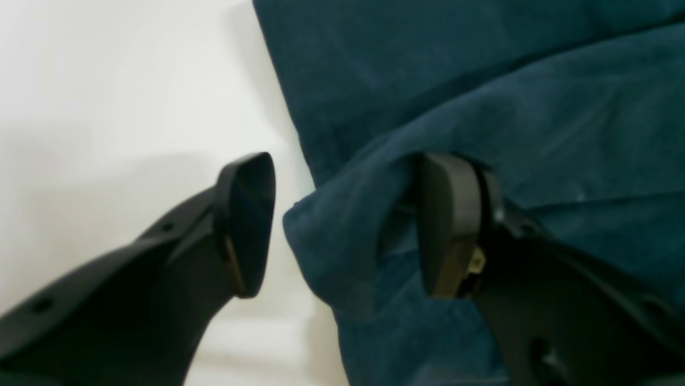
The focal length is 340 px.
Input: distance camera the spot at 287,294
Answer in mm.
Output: 173 mm
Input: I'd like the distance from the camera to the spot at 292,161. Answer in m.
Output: 0.152 m
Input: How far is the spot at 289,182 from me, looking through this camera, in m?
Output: 0.156 m
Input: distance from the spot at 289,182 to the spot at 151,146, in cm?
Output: 7.7 cm
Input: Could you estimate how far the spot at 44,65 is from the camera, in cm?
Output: 18.2 cm
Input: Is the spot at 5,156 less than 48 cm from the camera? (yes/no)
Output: yes
